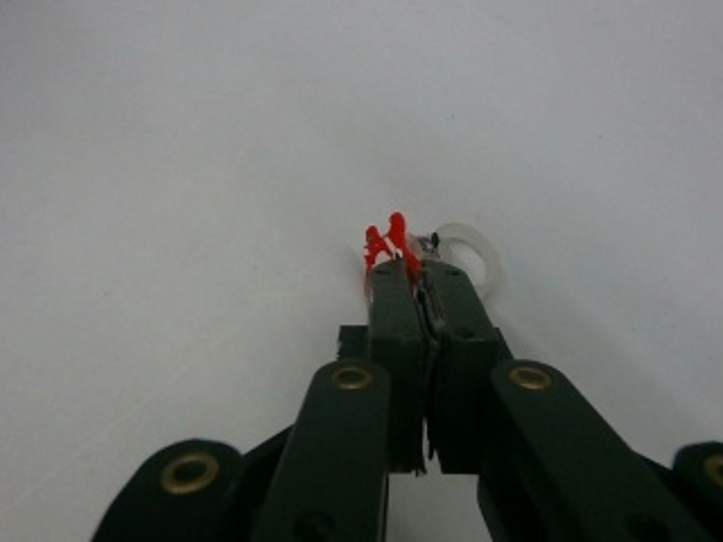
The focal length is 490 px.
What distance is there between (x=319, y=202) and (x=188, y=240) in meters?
0.038

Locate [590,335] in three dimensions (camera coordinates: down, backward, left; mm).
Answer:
(16, -122, -58)

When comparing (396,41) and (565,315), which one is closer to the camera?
(565,315)

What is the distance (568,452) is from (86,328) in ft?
0.394

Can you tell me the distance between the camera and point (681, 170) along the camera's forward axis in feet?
0.456

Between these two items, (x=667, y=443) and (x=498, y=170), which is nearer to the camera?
(x=667, y=443)

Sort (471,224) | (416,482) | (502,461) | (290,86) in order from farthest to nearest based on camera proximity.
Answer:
(290,86) → (471,224) → (416,482) → (502,461)

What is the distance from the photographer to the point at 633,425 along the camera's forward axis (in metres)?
0.114

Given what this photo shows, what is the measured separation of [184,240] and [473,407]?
0.096 metres

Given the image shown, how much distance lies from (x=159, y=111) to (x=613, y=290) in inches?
5.62

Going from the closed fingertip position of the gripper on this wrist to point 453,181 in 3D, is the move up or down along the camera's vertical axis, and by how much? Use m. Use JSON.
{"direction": "up", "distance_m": 0.032}

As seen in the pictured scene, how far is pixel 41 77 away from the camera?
0.529 feet

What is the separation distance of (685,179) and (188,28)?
0.164 meters

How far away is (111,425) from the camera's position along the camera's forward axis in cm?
11.9

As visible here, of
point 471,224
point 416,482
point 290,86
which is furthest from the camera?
point 290,86

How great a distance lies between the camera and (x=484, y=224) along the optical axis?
13.5 centimetres

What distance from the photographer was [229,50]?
0.533ft

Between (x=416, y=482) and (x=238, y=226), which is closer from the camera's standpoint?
(x=416, y=482)

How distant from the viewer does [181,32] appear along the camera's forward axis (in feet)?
0.546

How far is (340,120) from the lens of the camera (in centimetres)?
15.0

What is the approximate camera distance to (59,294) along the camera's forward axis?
0.434 feet

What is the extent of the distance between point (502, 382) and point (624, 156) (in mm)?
105

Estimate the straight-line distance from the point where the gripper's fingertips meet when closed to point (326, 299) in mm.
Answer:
26

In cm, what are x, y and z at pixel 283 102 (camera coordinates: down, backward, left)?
(-5.3, -15.3, 2.4)

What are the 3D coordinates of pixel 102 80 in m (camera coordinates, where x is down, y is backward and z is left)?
(-0.062, -0.160, 0.084)

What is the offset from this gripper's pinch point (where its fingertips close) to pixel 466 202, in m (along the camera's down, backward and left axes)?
(-0.026, -0.026, -0.018)

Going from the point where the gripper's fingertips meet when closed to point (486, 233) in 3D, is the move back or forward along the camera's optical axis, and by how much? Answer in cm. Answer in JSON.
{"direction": "forward", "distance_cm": 2.2}
